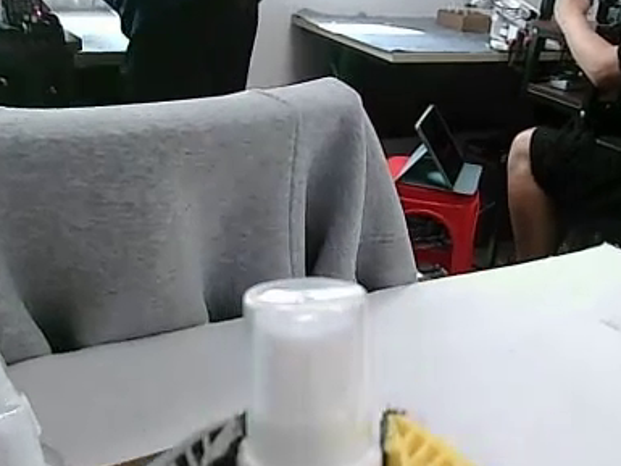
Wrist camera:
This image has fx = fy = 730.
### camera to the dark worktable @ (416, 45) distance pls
Approximately 226.8 centimetres.

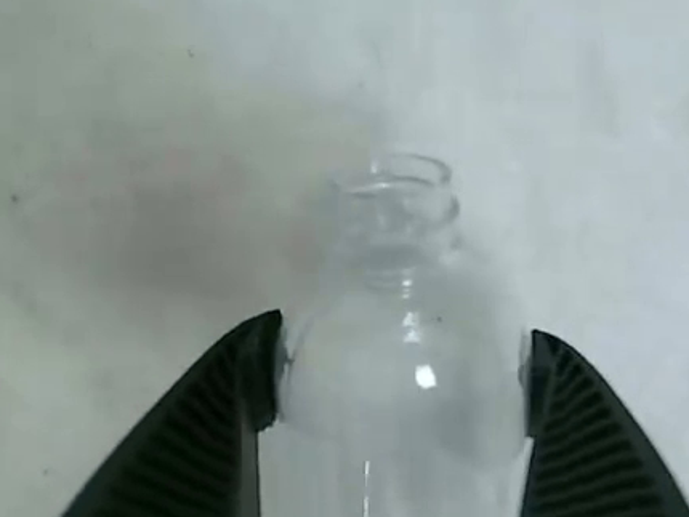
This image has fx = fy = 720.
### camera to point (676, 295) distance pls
Approximately 12.6 centimetres.

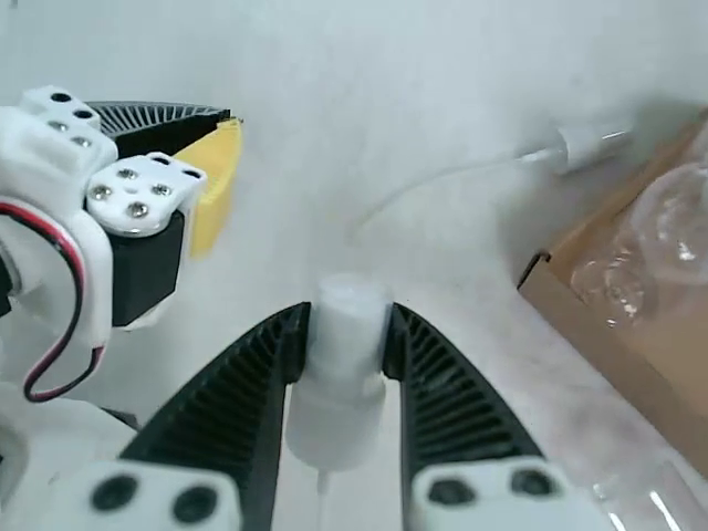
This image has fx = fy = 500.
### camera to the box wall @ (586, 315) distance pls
Approximately 21.3 centimetres.

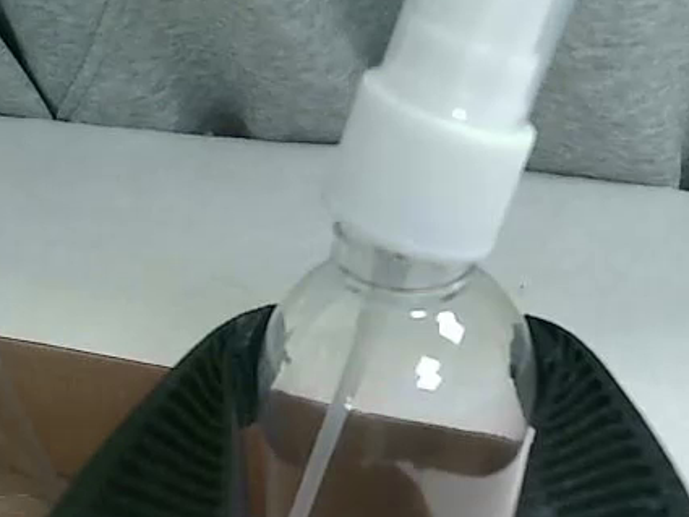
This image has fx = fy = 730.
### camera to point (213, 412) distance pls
Approximately 11.0 centimetres.

